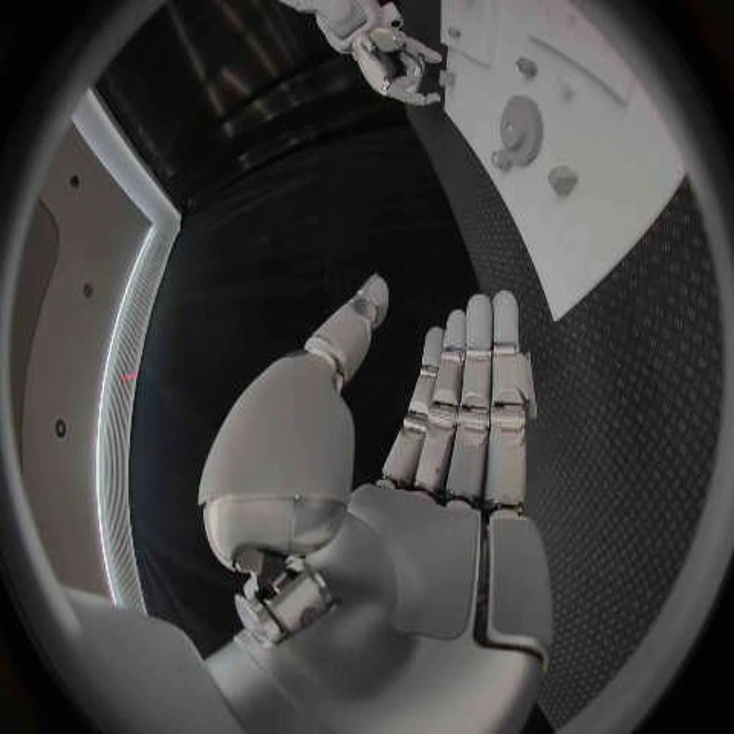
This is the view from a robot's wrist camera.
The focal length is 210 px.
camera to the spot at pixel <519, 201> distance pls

16.0 centimetres, roughly.

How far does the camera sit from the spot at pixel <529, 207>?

Approximately 14.7 centimetres.

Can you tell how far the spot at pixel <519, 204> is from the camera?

Its depth is about 16.1 centimetres.

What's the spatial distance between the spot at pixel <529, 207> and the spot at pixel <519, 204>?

The distance is about 1.8 centimetres.

